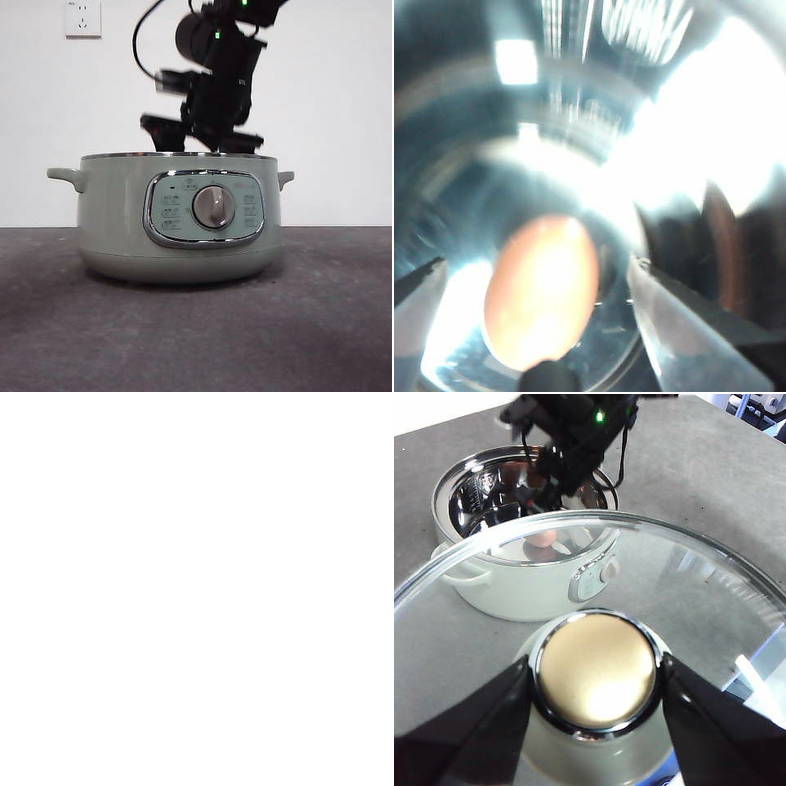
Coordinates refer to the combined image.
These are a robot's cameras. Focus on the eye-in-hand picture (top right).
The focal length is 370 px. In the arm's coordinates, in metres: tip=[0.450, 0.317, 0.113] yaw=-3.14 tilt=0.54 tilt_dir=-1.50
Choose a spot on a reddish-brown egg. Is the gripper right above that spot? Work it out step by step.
Reddish-brown egg: pixel (540, 290)
Where the gripper would land: (546, 264)
Offset right in the picture ≈ -0.002 m
Offset up in the picture ≈ -0.011 m
Picture right, in the arm's axes = (cos(yaw), sin(yaw)) = (cos(-3.14), sin(-3.14)) = (-1.000, -0.002)
Picture up, in the arm's axes = (-sin(yaw), cos(yaw)) = (0.002, -1.000)
Move = offset right × picture right + offset up × picture up = -0.002 × (-1.000, -0.002) + (-0.011) × (0.002, -1.000) = (0.002, 0.011) m
Target = tip + move = (0.450, 0.317) + (0.002, 0.011) = (0.452, 0.328) m
Length of the move = √(0.002² + 0.011²) = 0.011 m
Lined up (within 0.02 m)? 0.011 < 0.02, so yes
